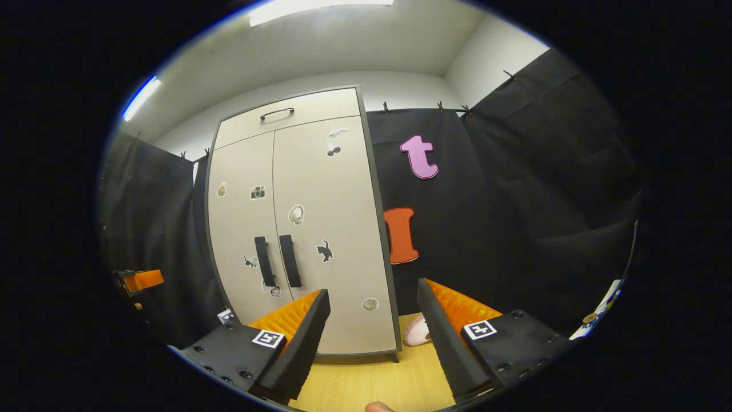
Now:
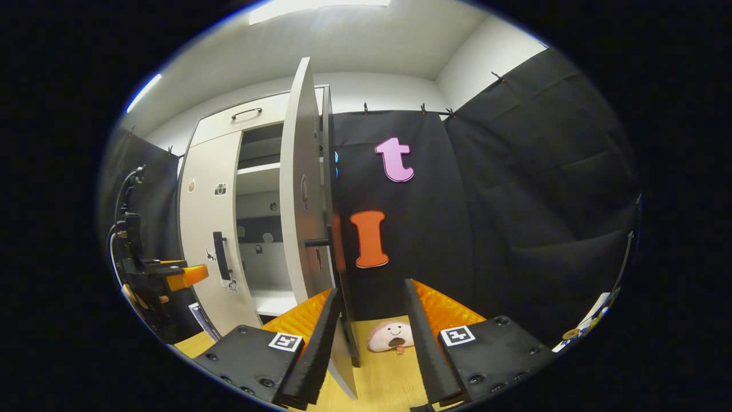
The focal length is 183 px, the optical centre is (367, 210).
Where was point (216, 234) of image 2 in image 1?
[258, 240]
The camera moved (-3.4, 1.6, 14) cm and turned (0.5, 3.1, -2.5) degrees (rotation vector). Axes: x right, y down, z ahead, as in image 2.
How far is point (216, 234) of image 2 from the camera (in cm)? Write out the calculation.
Same point in image 1: (258, 240)
Lens distortion: too large to triangulate
Depth ≈ 20.3 cm
